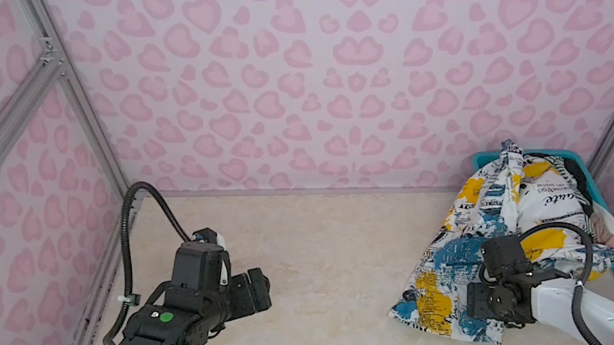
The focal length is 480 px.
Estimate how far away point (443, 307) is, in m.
0.99
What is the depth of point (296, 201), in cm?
122.0
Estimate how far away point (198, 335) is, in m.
0.58
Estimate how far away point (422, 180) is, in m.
1.25
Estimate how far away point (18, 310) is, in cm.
86.4
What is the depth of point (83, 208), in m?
1.09
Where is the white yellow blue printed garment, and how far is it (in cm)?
(510, 194), 95.5 cm
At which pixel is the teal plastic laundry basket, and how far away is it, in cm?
(479, 160), 115.9 cm
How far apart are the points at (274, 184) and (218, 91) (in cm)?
28.7
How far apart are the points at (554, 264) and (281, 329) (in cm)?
55.9
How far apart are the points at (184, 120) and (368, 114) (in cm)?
42.4
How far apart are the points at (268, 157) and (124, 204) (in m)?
0.61
